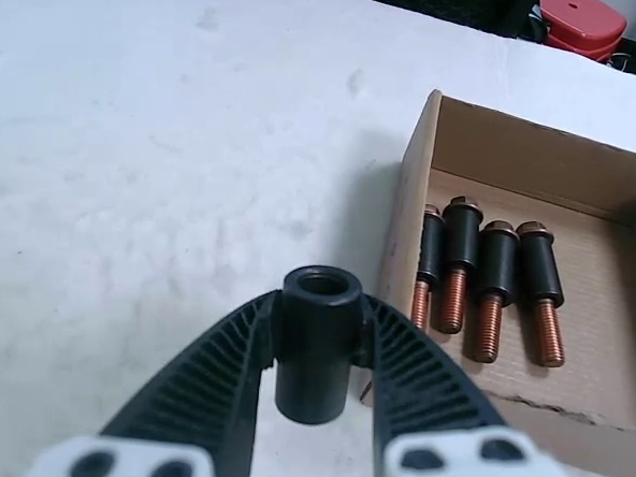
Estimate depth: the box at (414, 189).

8.2 inches from the camera.

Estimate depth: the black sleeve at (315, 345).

5.0 inches from the camera.

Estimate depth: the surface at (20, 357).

7.2 inches from the camera.

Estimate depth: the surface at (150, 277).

8.4 inches from the camera.

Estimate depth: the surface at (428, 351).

4.1 inches from the camera.

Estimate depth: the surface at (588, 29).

46.2 inches from the camera.

